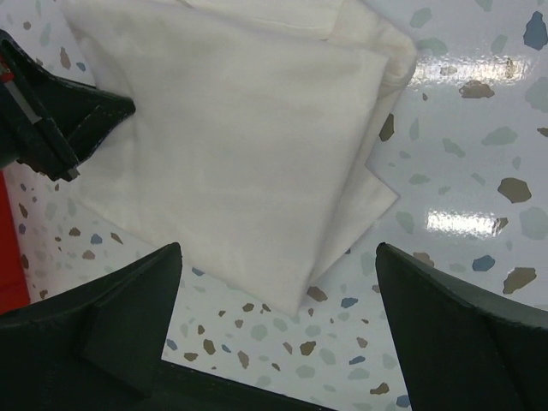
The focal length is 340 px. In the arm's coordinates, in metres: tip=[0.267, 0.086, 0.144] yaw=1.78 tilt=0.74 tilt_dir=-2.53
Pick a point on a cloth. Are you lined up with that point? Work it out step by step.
Cloth: at (236, 162)
Where the gripper would land if lowered straight down: (331, 203)
Error right in the image ≈ -0.083 m
Error up in the image ≈ 0.029 m
Image right, in the arm's axes = (cos(yaw), sin(yaw)) = (cos(1.78), sin(1.78)) = (-0.208, 0.978)
Image up, in the arm's axes = (-sin(yaw), cos(yaw)) = (-0.978, -0.208)
Move = error right · image right + error up · image up = -0.083 · (-0.208, 0.978) + 0.029 · (-0.978, -0.208) = (-0.011, -0.087) m
New position = tip + move = (0.267, 0.086) + (-0.011, -0.087) = (0.256, -0.001) m
Length of the move = √((-0.011)² + (-0.087)²) = 0.088 m
Lined up (within 0.02 m)? 0.088 ≥ 0.02, so no
